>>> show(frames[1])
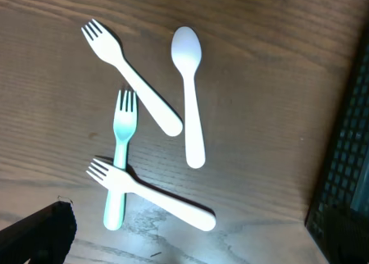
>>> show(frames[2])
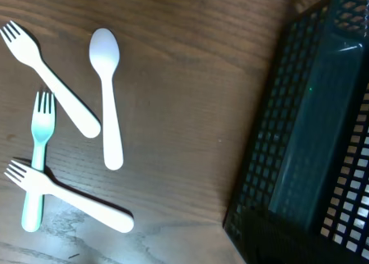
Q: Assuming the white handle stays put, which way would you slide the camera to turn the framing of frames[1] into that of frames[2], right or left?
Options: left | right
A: right
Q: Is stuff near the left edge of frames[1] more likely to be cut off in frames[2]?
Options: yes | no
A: yes
